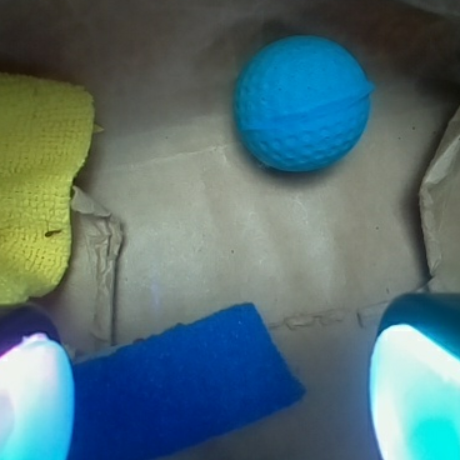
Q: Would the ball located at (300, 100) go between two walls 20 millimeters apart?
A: Nope
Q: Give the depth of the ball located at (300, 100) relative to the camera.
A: 11 centimeters
